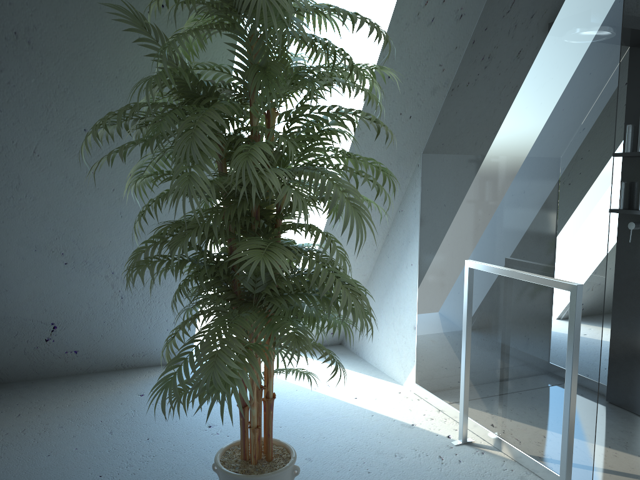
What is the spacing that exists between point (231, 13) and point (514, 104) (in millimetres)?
1314

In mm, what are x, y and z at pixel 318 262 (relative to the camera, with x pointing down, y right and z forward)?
(68, -5, 1649)

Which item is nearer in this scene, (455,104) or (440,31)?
(440,31)

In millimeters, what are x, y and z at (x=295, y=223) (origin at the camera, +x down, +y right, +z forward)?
(-52, -78, 1742)

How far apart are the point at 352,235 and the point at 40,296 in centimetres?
174

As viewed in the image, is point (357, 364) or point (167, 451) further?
point (357, 364)

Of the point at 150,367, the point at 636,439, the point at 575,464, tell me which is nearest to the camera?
the point at 575,464

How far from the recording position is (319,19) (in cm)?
202

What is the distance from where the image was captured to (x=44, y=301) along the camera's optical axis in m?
2.95

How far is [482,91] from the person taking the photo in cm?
255

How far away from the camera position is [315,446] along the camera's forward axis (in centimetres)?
254

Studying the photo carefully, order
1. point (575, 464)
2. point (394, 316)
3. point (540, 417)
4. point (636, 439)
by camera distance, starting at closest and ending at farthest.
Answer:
1. point (575, 464)
2. point (540, 417)
3. point (636, 439)
4. point (394, 316)

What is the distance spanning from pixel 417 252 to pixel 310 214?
70 cm

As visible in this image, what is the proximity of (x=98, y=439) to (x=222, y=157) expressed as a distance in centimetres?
161

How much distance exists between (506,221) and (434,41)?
0.90m

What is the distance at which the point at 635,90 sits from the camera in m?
2.87

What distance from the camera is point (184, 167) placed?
1.47 m

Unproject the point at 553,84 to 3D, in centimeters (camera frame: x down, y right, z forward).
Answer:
(-61, 91, 216)

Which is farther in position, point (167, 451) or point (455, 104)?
point (455, 104)

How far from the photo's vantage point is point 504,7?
94.6 inches

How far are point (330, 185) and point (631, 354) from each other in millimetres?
2302

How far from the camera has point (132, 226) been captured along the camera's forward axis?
2783mm

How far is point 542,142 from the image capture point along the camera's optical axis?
2.22 m
